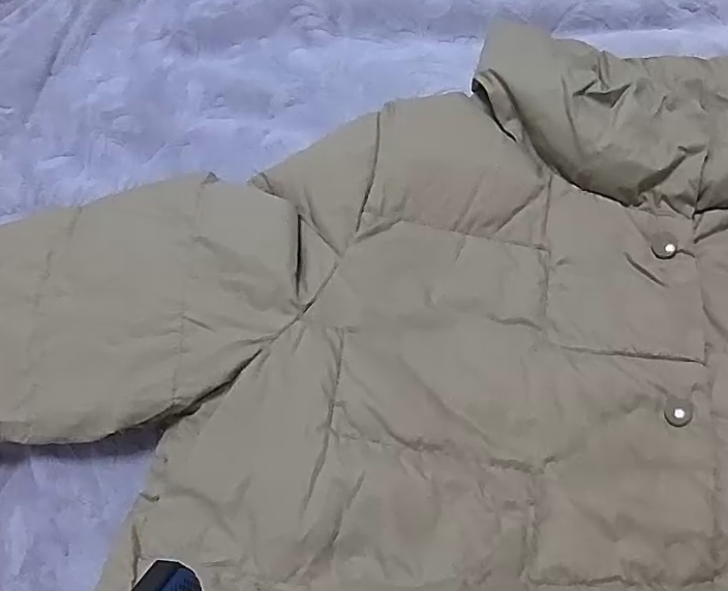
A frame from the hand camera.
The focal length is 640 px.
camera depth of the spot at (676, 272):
13.0 inches
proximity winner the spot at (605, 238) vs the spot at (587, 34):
The spot at (605, 238)
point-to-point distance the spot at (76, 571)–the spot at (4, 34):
23.9 inches
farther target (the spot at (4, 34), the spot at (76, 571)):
The spot at (4, 34)
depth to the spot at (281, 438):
11.9 inches
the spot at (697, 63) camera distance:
14.7 inches
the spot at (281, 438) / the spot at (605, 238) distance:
8.3 inches
